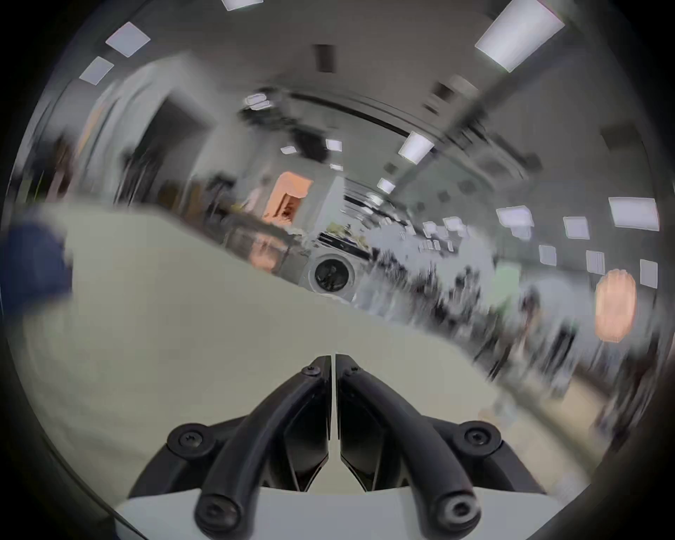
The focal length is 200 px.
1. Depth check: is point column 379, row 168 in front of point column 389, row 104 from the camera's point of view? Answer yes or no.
no
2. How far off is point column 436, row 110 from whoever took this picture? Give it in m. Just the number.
3.7
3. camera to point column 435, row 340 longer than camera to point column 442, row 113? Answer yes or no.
no
